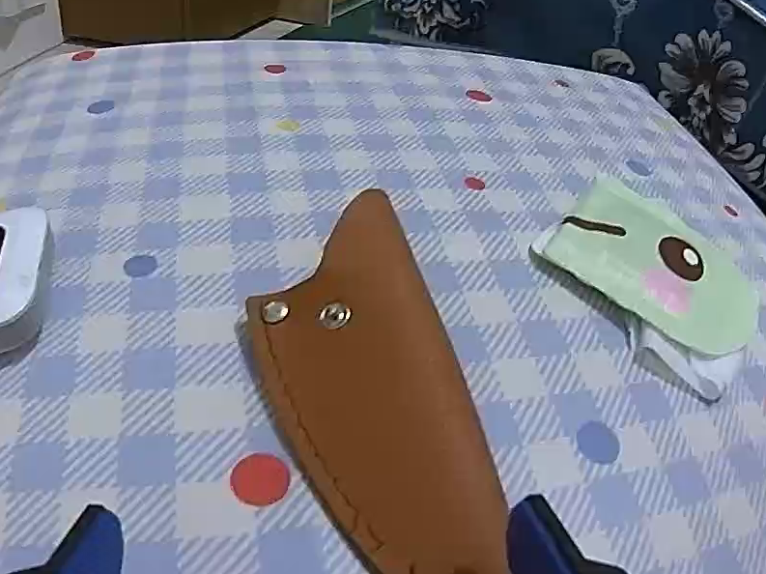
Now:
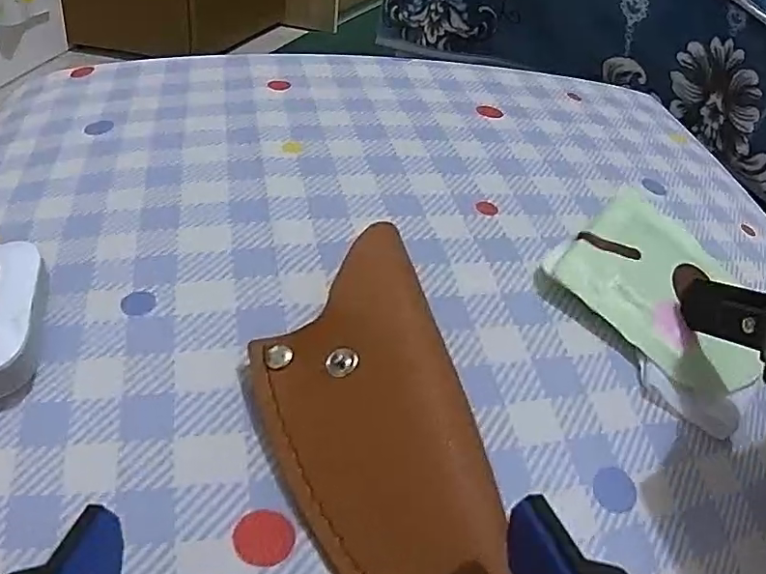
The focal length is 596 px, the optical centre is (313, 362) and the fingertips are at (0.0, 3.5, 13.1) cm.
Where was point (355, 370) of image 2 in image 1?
[348, 323]
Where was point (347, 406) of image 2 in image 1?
[340, 355]
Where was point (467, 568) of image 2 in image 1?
[455, 508]
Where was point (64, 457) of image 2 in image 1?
[68, 406]
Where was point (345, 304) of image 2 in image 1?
[338, 264]
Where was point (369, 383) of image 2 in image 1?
[361, 335]
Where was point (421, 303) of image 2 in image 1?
[411, 266]
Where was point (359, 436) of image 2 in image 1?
[351, 384]
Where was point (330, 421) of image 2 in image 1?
[324, 369]
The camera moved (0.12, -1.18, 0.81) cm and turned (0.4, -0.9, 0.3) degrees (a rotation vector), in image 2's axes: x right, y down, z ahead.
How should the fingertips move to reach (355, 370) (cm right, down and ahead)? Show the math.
Match in image 1: (348, 323)
Lens distortion: small
With the camera's turn undone = (348, 323) rotated by (-0.4, 0.9, -0.3) degrees = (357, 327)
Disparity in y = 327 − 370 = -43 px
Pixels from centre = 327 − 362 = -35 px
Depth = (focal length × move down − pixels from centre × move ahead) / disparity = (596 × (-1.18) − (-35) × 0.81) / (-43) = (-703.28 − (-28.35)) / (-43) = -674.93 / (-43) = 15.7 cm
Right of the camera = (x − centre x) × depth / focal length = (355 − 313) × 15.7 / 596 = 1.1 cm
Down from the camera = (y − centre y) × depth / focal length = (370 − 362) × 15.7 / 596 = 0.2 cm
Offset = (right, down, depth) − fingertips = (1.1, 0.2, 15.7) − (0.0, 3.5, 13.1) = (1.1, -3.3, 2.6) cm
Between the fingers? no
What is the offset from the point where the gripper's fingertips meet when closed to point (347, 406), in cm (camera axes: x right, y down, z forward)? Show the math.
Match in image 1: (340, 355)
Lens distortion: small
With the camera's turn undone = (340, 355) rotated by (-0.4, 0.9, -0.3) degrees = (349, 359)
Disparity in y = 359 − 406 = -47 px
Pixels from centre = 359 − 362 = -3 px
Depth = (focal length × move down − pixels from centre × move ahead) / disparity = (596 × (-1.18) − (-3) × 0.81) / (-47) = (-703.28 − (-2.43)) / (-47) = -700.85 / (-47) = 14.9 cm
Right of the camera = (x − centre x) × depth / focal length = (347 − 313) × 14.9 / 596 = 0.9 cm
Down from the camera = (y − centre y) × depth / focal length = (406 − 362) × 14.9 / 596 = 1.1 cm
Offset = (right, down, depth) − fingertips = (0.9, 1.1, 14.9) − (0.0, 3.5, 13.1) = (0.9, -2.4, 1.8) cm
Between the fingers? no
